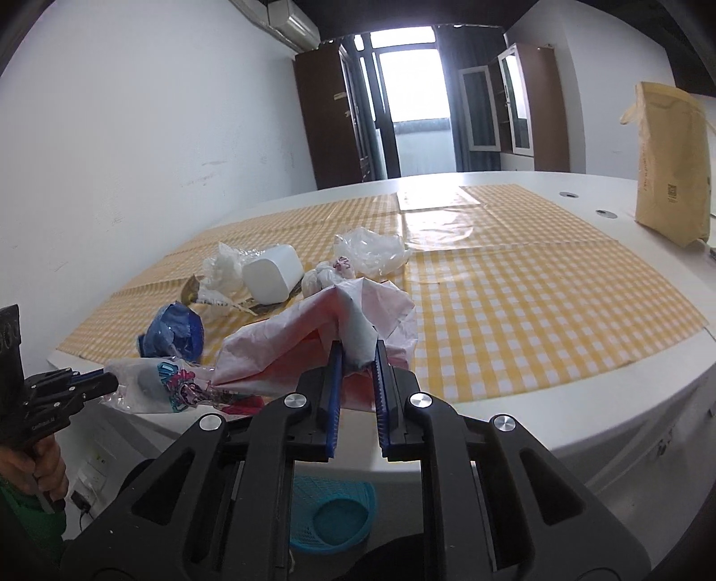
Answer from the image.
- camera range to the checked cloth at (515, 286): 287 millimetres.
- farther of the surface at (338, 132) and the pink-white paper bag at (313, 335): The surface at (338, 132).
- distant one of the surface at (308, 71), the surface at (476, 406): The surface at (308, 71).
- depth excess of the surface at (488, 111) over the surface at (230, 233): 1688 millimetres.
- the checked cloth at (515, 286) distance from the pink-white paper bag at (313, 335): 265 millimetres.
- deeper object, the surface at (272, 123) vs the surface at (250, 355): The surface at (272, 123).
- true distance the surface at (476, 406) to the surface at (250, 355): 155 millimetres.
